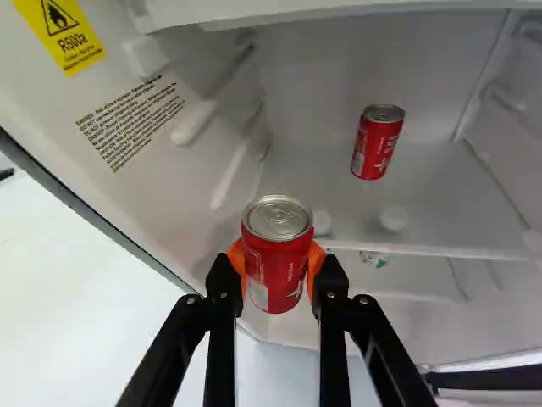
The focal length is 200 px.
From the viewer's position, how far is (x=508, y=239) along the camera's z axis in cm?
24.6

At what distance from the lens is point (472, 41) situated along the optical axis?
0.933 ft

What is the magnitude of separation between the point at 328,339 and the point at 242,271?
0.076 metres

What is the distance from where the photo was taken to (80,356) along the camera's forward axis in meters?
0.568

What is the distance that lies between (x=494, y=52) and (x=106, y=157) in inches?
19.80

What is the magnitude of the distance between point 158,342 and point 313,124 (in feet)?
1.388

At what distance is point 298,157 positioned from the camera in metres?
0.417

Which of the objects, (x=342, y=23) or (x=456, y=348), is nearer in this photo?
(x=342, y=23)

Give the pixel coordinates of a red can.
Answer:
[278, 245]

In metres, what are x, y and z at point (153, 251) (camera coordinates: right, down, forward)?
(-0.100, 0.032, 0.163)

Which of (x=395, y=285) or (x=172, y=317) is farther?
(x=395, y=285)

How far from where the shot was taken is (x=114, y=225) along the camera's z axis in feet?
0.443

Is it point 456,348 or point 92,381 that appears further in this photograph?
point 92,381

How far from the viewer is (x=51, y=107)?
0.096 m

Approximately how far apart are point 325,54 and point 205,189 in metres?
0.309

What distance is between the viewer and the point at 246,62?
306mm

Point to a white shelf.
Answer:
[432, 198]

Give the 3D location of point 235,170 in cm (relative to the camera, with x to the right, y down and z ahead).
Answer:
(-5.8, -5.5, 27.2)

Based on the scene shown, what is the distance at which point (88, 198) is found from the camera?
11.8cm
